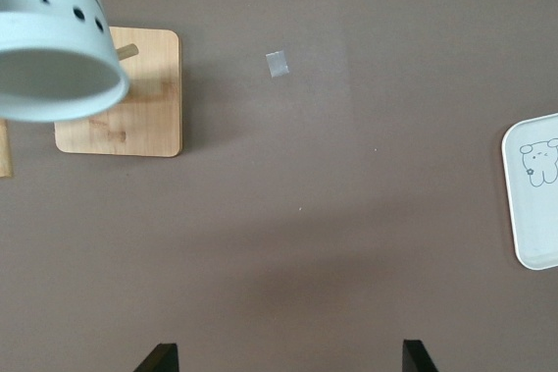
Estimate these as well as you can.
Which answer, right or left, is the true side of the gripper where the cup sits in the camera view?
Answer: Left
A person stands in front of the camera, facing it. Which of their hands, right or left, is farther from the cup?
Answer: Left
